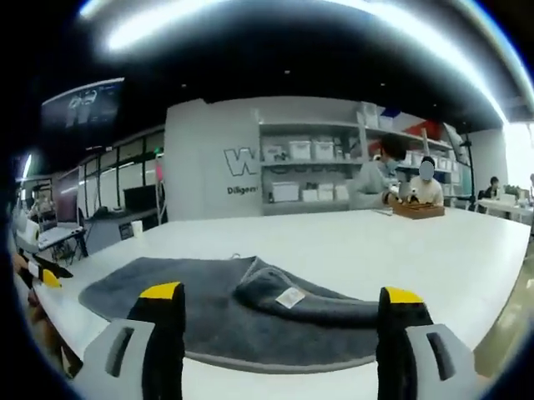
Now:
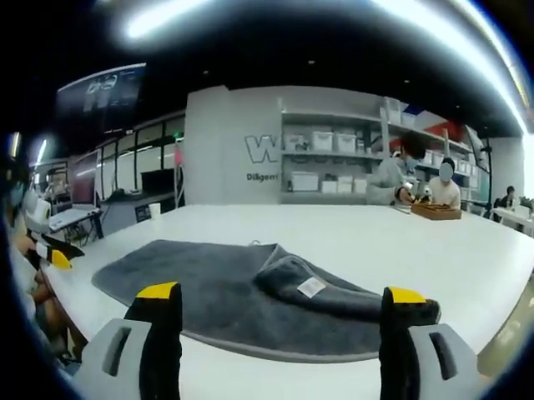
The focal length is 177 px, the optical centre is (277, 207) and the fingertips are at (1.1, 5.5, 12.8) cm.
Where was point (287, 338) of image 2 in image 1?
[267, 350]
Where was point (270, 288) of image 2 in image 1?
[249, 301]
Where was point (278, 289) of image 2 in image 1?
[257, 301]
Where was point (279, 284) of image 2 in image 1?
[257, 296]
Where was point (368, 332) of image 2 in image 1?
[352, 339]
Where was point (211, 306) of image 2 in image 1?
[192, 320]
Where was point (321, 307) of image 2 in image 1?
[302, 317]
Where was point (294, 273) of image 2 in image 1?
[272, 285]
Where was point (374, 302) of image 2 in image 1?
[356, 309]
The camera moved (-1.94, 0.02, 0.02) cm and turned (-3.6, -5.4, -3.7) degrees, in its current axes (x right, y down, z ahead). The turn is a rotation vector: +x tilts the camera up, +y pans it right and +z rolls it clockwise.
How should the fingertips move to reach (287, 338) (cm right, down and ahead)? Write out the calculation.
Match in image 1: (267, 350)
Lens distortion: too large to triangulate
Estimated depth: about 18.5 cm
Right of the camera: about 1.3 cm
Down from the camera: about 17.2 cm
From the fingertips = (right, down, depth) - fingertips = (1.3, 17.2, 18.5) - (1.1, 5.5, 12.8) = (0.2, 11.7, 5.7) cm
Would closing now pinch that exact spot? no
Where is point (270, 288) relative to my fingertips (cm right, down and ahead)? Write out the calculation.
Match in image 1: (249, 301)
Lens distortion: too large to triangulate
Estimated depth: about 28.4 cm
Right of the camera: about -1.1 cm
Down from the camera: about 14.0 cm
From the fingertips = (right, down, depth) - fingertips = (-1.1, 14.0, 28.4) - (1.1, 5.5, 12.8) = (-2.2, 8.5, 15.6) cm
Would closing now pinch that exact spot? no
